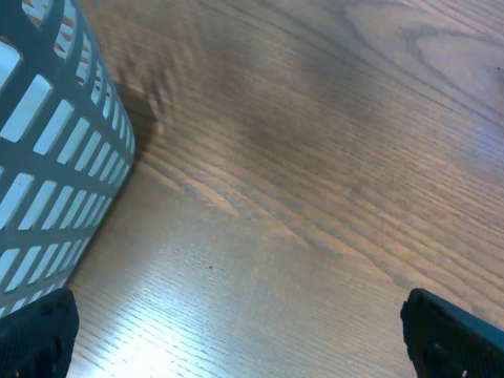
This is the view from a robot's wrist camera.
From the end effector fingertips to the grey basket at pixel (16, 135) it is 10.0 cm.
